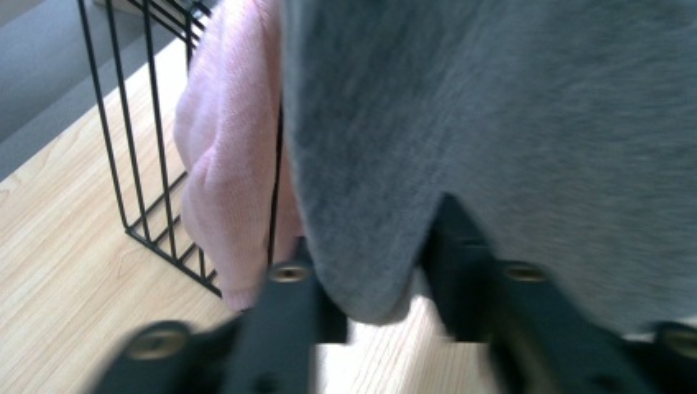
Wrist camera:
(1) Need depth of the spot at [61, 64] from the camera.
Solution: About 139.9 cm from the camera.
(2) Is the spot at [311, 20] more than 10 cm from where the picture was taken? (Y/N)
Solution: N.
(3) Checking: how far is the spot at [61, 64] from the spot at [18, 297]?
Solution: About 153.6 cm apart.
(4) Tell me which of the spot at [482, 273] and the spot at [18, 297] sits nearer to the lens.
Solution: The spot at [482, 273] is nearer the lens.
